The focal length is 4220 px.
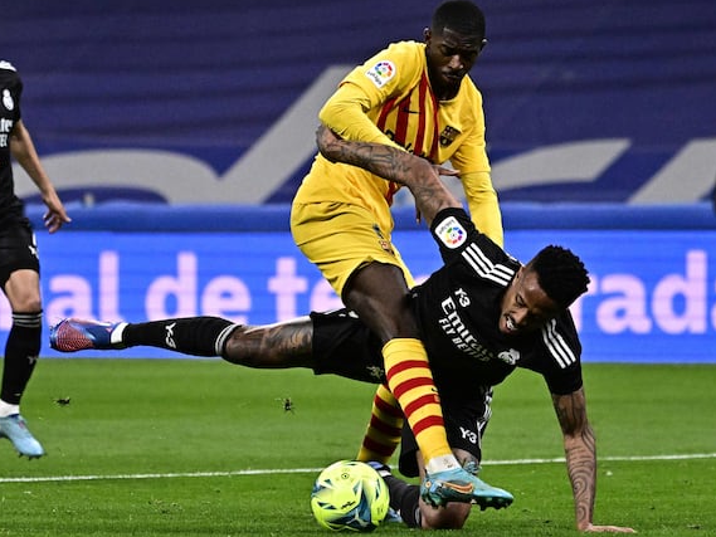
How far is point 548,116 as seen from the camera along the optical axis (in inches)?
1658

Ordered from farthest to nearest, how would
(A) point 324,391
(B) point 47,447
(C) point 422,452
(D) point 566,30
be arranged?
(D) point 566,30 > (A) point 324,391 > (B) point 47,447 > (C) point 422,452

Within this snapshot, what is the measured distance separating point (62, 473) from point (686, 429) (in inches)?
218

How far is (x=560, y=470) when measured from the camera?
779 inches

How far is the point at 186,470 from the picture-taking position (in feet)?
64.8

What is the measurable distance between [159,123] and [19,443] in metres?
24.6

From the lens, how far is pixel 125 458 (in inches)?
824

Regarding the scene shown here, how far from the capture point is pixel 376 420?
56.2 ft

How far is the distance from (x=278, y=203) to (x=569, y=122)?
301 centimetres

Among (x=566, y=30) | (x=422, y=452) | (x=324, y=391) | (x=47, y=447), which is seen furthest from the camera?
(x=566, y=30)

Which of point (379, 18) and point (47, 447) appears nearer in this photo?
point (47, 447)

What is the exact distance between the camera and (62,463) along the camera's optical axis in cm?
2034

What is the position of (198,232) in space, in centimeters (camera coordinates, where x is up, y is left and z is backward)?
(30, 133, -3521)

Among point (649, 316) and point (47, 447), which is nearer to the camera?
point (47, 447)

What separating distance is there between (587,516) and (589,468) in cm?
18

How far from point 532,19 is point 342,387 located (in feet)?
42.7

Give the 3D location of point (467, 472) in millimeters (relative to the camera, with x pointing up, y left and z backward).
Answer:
(-700, -376, -14490)

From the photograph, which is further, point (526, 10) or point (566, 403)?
point (526, 10)

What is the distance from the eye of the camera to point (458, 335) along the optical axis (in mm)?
15183

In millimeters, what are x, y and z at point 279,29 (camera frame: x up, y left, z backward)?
(2458, 802, -43361)

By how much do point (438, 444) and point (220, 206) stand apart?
2083 cm

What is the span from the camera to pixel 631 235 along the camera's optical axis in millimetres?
32701

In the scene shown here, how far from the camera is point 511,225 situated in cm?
3435
